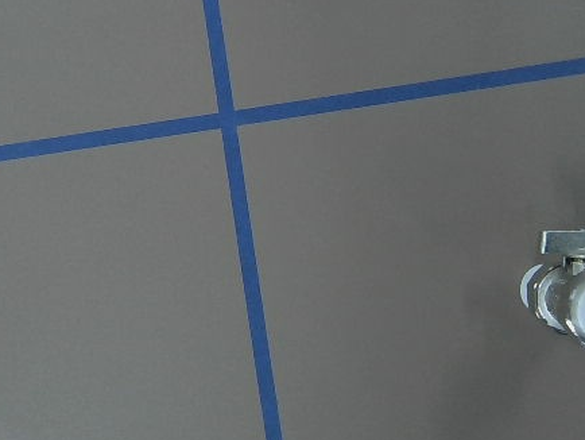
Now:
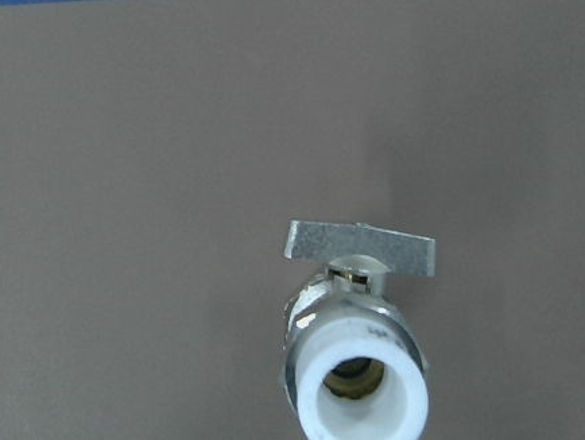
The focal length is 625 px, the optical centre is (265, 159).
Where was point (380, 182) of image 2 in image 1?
[565, 205]
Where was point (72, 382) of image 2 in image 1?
[377, 358]
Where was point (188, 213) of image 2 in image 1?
[442, 238]
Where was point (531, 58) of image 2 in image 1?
out of view
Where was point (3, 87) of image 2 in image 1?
[313, 167]
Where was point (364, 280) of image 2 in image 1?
out of view
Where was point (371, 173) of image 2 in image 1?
[558, 200]
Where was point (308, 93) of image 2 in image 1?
[511, 152]
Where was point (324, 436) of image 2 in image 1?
out of view
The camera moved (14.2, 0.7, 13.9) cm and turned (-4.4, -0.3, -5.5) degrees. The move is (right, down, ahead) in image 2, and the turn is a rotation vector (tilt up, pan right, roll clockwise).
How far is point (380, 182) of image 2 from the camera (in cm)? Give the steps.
In image 1: (565, 205)
Lens distortion: small
With the camera's turn undone = (565, 205) rotated by (4.4, 0.3, 5.5) degrees = (564, 186)
Disparity in x = 564 − 380 = 184 px
Pixels from centre = 564 − 265 = 299 px
Depth = (focal length × move right − pixels from centre × move ahead) ÷ disparity = (625 × 14.2 − 299 × 13.9) ÷ 184 = (8875 − 4156.1) ÷ 184 = 4718.9 ÷ 184 = 25.6 cm
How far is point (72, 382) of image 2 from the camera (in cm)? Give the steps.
In image 1: (377, 358)
Lens distortion: small
With the camera's turn undone = (377, 358) rotated by (4.4, 0.3, 5.5) degrees = (361, 316)
Disparity in x = 361 − 72 = 289 px
Pixels from centre = 361 − 265 = 96 px
Depth = (focal length × move right − pixels from centre × move ahead) ÷ disparity = (625 × 14.2 − 96 × 13.9) ÷ 289 = (8875 − 1334.4) ÷ 289 = 7540.6 ÷ 289 = 26.1 cm
